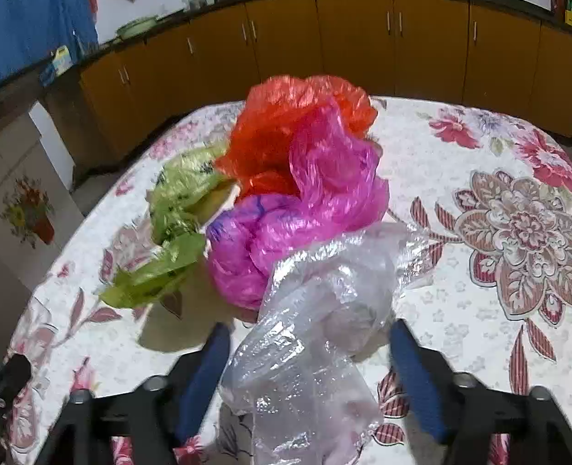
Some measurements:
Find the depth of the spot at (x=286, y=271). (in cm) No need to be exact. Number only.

11

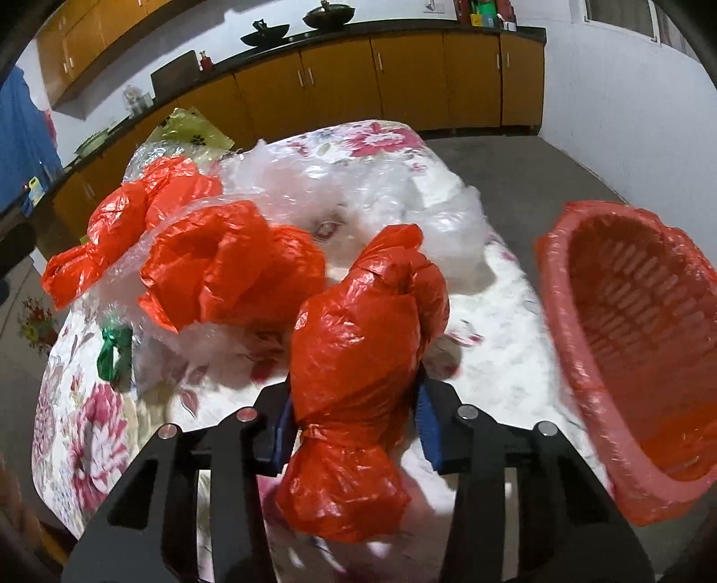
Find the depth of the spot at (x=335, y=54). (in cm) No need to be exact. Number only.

106

